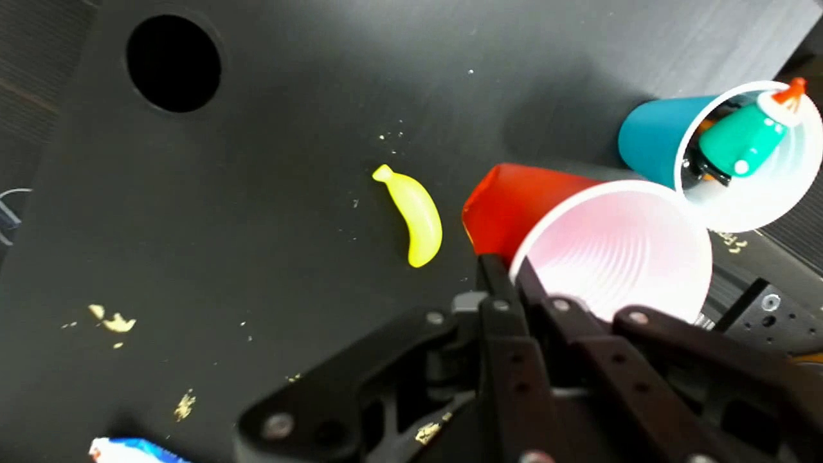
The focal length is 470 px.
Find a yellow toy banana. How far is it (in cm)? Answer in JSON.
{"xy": [418, 215], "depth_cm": 40.4}
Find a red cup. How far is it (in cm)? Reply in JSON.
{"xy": [523, 203], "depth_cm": 17.7}
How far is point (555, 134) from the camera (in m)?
0.414
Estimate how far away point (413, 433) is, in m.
0.115
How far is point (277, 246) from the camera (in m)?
0.429
